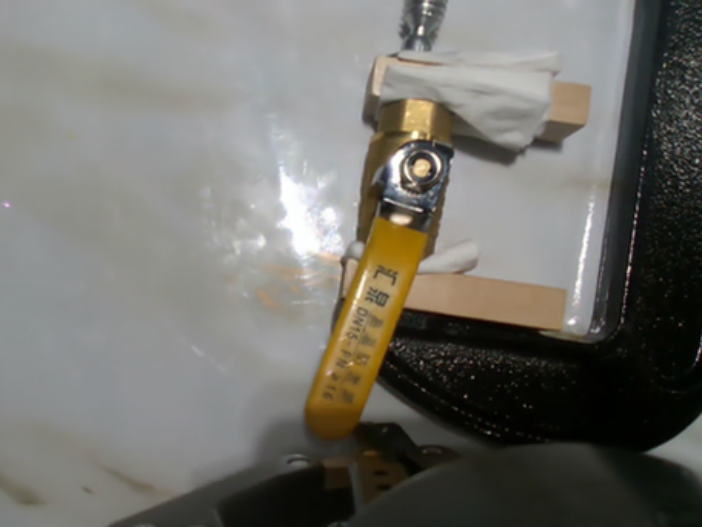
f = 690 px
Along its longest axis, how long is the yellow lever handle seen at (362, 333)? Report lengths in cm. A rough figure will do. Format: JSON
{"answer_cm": 7}

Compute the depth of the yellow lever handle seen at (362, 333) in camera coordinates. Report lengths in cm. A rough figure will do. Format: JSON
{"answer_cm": 22}

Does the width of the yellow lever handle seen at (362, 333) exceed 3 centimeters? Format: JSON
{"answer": false}

